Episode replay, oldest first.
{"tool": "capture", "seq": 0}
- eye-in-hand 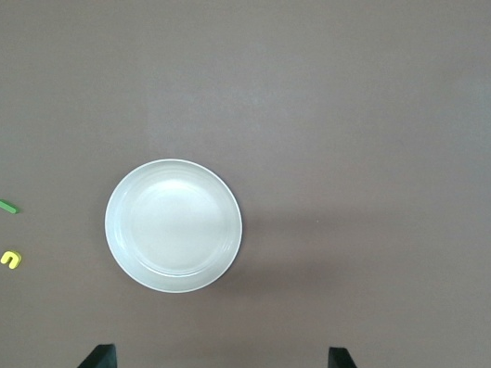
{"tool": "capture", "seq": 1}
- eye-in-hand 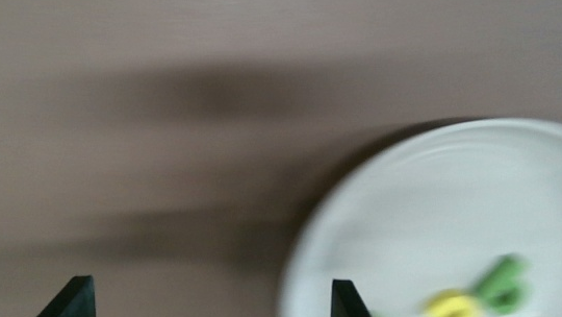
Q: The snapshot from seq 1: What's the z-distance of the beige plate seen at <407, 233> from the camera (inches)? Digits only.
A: 9
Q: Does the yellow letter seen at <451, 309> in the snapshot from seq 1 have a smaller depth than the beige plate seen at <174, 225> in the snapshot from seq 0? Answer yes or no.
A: Yes.
